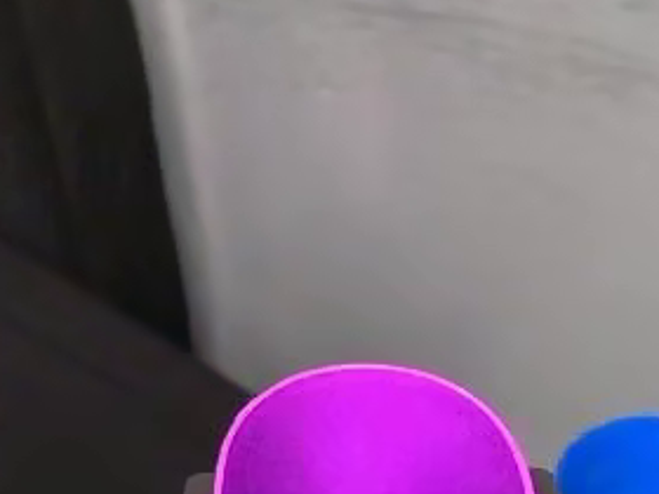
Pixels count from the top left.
Determine whether the point at 71,12 or the point at 224,290 is closer to the camera. Answer in a sentence. In the comparison between the point at 71,12 and the point at 224,290, the closer to the camera is the point at 71,12.
how far is the point at 309,194 from the point at 88,431 in real life
Roughly is fine. Answer in a sentence. The direct distance between the point at 88,431 and the point at 309,194 works out to 416 mm.
How far apart are the point at 274,104 and the point at 71,12 in real space, point to point? Roughly is fine. Answer in a sentence. The estimated distance from the point at 71,12 to the point at 274,104 is 210 mm.
From this vantage point, how far off is the point at 274,104? Roughly is fine. Answer in a sentence. The point at 274,104 lies at roughly 908 mm from the camera.
Can you tell if the point at 309,194 is closer to the camera than the point at 175,389? (yes/no) no
Which one is closer up, the point at 88,431 or the point at 285,222? Answer in a sentence. Comparing the point at 88,431 with the point at 285,222, the nearer to the camera is the point at 88,431.
